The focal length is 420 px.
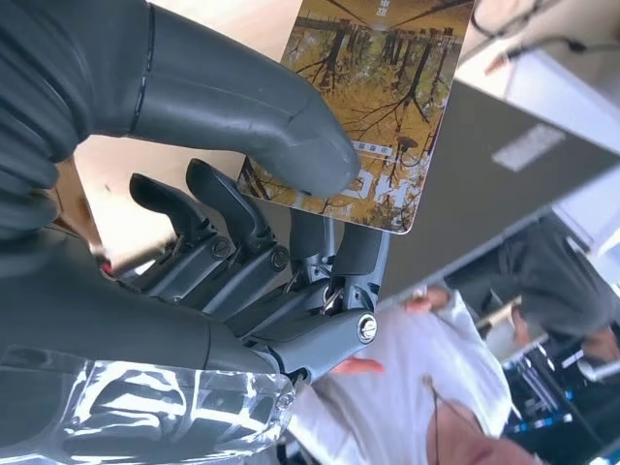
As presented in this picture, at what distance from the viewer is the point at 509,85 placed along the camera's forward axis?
0.568 metres

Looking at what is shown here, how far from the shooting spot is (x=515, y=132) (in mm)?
379

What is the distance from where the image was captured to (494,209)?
0.325 metres

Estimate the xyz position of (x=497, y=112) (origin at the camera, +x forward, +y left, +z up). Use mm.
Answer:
(408, -190, 121)

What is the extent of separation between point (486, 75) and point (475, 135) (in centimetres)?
18.4

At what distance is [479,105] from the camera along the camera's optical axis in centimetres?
42.7

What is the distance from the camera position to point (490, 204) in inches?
12.99

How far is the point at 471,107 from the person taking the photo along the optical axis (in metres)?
0.430

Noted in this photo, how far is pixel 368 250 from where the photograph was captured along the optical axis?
0.467ft

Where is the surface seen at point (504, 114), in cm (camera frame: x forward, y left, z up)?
(40.3, -19.4, 11.8)

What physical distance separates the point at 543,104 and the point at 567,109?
3.7 cm

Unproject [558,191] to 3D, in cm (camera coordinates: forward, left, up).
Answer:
(31.3, -19.6, 3.3)

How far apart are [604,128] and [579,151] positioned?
0.191 metres

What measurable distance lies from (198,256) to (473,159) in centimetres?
29.8

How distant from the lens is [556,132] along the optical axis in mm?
359

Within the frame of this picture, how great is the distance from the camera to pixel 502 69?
1.746 ft

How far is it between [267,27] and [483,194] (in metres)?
0.230
